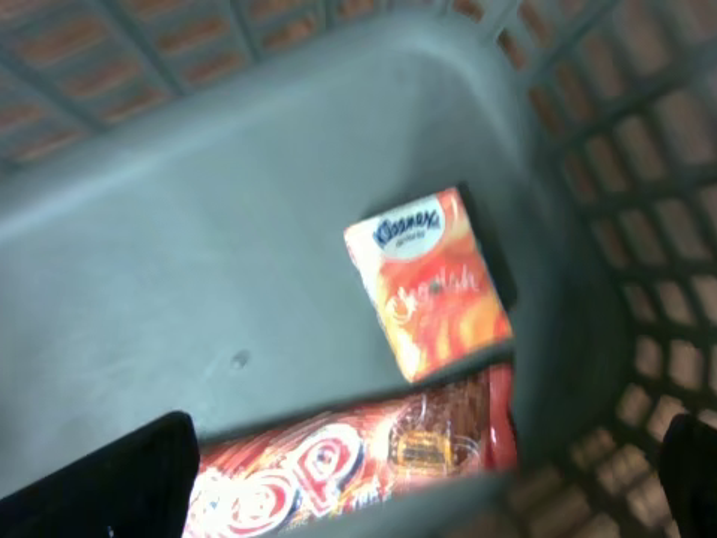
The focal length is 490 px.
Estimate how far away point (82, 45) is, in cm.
15.9
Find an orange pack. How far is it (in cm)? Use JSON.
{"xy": [413, 245], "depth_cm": 21.3}
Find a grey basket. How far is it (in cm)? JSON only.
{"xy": [692, 211], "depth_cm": 18.7}
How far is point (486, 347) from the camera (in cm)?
24.1
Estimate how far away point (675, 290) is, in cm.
21.2
